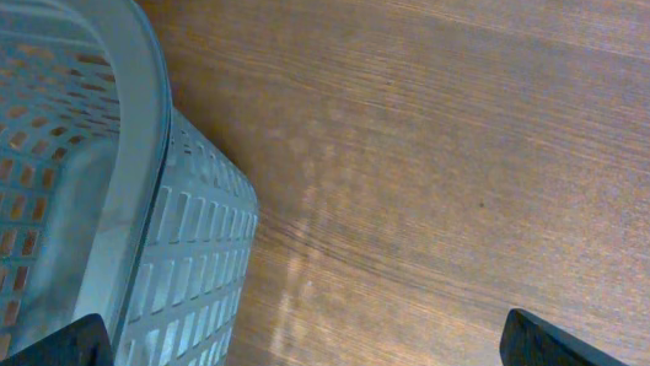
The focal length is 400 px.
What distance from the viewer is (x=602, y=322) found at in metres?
0.354

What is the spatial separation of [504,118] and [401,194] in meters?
0.123

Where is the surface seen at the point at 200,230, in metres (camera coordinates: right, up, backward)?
(-0.077, -0.029, -0.243)

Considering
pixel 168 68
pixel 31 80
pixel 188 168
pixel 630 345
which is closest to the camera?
pixel 188 168

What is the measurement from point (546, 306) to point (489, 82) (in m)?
0.217

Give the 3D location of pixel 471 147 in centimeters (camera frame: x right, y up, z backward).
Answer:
(14.2, 3.4, -39.5)

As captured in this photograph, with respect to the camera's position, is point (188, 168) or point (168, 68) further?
point (168, 68)

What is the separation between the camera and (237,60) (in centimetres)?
44.8

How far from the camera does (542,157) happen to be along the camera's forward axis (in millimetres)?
383

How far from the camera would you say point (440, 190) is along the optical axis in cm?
39.3

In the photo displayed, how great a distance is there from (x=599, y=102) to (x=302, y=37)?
29.9cm

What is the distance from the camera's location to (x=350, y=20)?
43.5cm

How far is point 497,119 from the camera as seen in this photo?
39.5cm

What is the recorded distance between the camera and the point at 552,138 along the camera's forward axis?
385mm

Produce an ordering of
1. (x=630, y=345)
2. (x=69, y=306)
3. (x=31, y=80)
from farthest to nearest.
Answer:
(x=69, y=306) > (x=630, y=345) > (x=31, y=80)

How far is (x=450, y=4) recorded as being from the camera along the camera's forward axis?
421 mm

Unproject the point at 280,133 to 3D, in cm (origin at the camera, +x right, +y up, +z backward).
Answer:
(-4.8, 5.3, -42.7)

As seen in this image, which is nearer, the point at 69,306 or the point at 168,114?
the point at 168,114

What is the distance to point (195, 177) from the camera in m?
0.218

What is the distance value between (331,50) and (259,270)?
24.5 centimetres

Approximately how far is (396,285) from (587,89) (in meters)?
0.260

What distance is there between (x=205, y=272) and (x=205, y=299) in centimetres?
2.8

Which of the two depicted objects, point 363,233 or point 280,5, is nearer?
point 363,233
